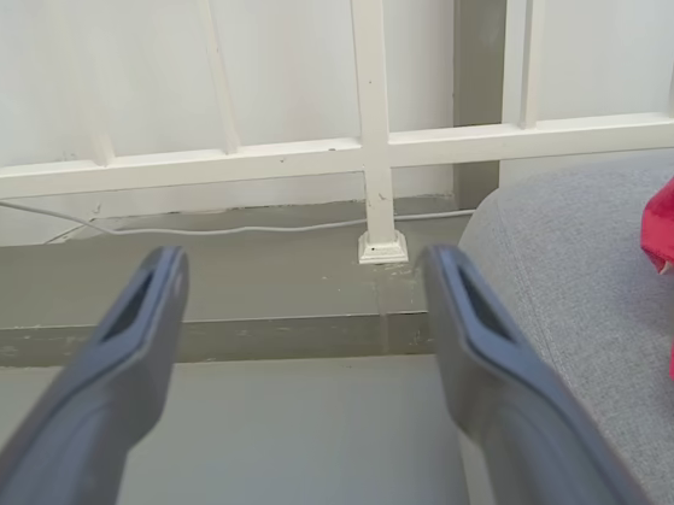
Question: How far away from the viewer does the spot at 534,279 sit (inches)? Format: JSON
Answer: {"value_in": 16.2}

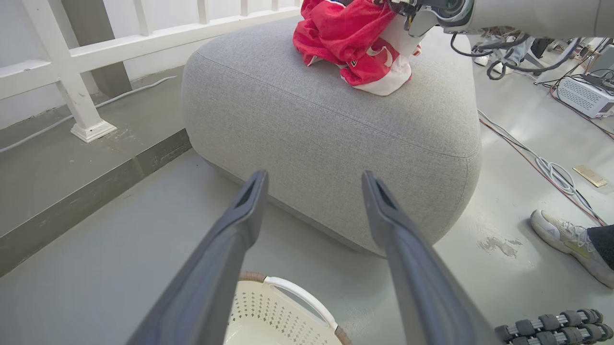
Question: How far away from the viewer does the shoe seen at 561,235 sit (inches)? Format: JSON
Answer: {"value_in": 23.7}

